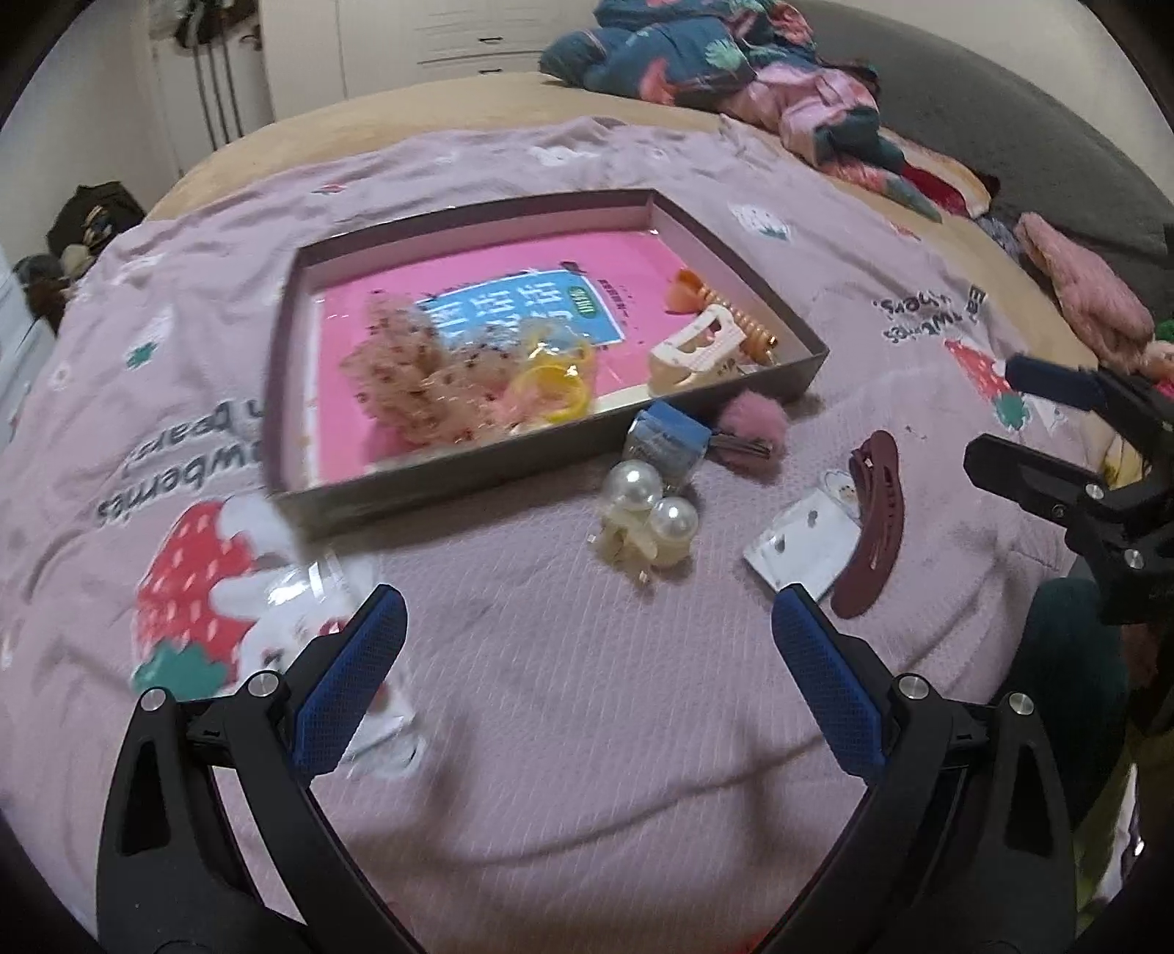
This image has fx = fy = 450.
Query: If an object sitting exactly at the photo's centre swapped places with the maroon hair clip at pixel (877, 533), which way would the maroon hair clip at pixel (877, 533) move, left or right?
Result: left
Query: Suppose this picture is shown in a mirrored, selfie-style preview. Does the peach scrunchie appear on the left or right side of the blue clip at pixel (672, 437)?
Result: right
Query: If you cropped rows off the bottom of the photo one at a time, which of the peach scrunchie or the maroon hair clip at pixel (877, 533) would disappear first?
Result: the maroon hair clip
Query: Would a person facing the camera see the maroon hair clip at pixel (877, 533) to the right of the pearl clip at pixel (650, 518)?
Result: no
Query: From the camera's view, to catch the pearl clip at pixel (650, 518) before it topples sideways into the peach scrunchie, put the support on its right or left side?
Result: left
